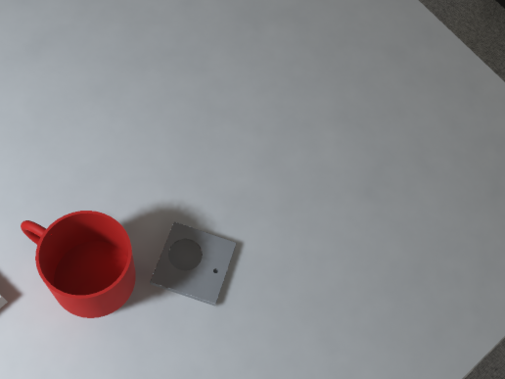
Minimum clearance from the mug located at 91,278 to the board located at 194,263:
0.7 inches
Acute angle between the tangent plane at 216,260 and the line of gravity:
90 degrees
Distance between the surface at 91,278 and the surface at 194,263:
4.5 inches
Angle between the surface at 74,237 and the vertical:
0 degrees
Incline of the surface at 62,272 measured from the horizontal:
0 degrees
